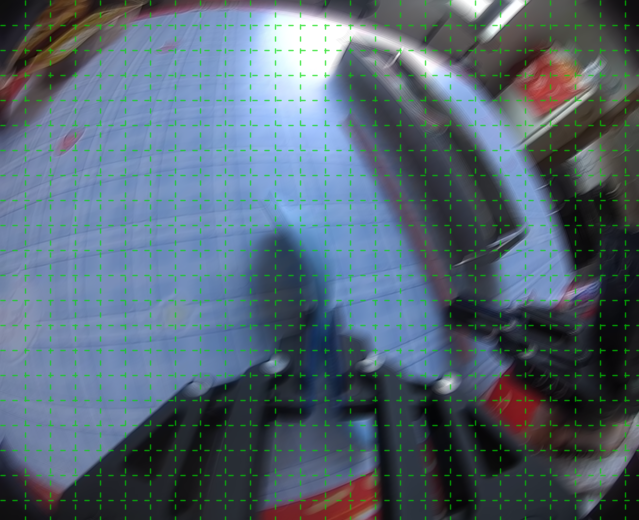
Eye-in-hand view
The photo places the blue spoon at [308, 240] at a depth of 0.11 meters.
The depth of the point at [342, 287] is 0.14 meters.
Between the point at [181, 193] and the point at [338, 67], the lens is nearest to the point at [181, 193].
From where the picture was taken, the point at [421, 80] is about 0.23 meters away.
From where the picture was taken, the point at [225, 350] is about 0.11 meters away.
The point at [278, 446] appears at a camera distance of 0.10 meters.
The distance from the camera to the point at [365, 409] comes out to 0.07 meters.
